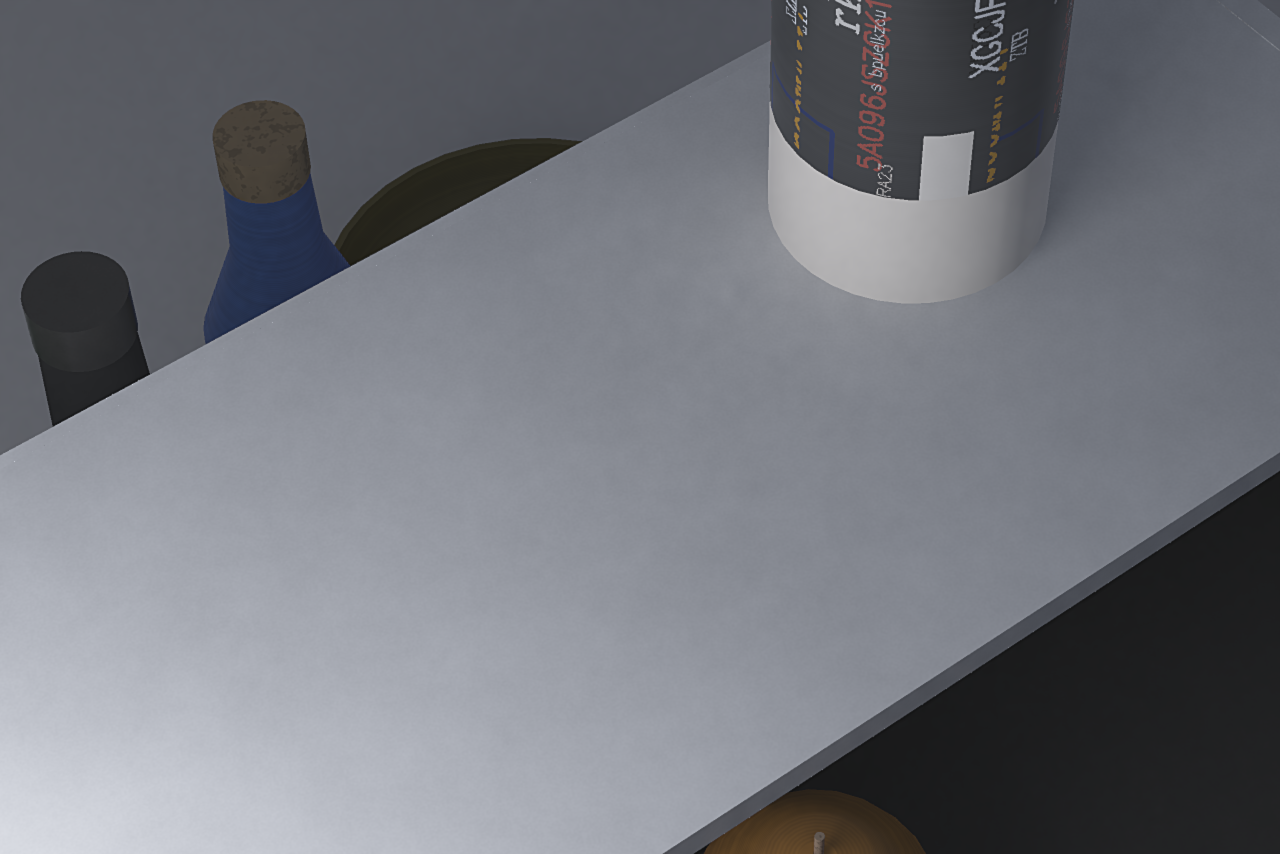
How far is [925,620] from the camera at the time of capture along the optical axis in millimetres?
736

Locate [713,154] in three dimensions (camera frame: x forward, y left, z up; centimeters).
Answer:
(83.5, -2.0, 7.5)

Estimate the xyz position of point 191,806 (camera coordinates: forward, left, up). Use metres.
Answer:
(0.707, 0.105, -0.089)

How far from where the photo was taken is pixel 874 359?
0.79 meters

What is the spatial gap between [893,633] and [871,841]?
0.06 meters

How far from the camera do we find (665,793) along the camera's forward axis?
0.71 metres

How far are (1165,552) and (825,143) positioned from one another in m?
0.18

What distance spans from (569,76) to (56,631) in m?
0.62

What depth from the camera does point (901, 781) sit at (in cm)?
82.7

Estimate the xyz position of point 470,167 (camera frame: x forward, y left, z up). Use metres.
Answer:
(1.219, 0.068, 0.105)

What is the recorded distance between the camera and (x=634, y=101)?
1.30 meters

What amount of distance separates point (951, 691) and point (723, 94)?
0.18m

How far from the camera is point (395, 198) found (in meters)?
1.21

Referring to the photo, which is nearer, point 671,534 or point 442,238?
point 671,534

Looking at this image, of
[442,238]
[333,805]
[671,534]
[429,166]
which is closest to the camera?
[333,805]

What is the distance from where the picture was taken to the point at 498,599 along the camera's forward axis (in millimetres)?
742

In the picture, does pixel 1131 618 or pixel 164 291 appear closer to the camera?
pixel 1131 618

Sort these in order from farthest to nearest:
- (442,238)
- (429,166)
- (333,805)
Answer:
(429,166), (442,238), (333,805)

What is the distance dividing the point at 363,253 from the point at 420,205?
0.03 metres

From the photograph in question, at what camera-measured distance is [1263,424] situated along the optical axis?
0.77m

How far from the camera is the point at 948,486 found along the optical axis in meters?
0.76

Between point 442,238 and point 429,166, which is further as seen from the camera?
point 429,166

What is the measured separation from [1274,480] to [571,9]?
0.54 m
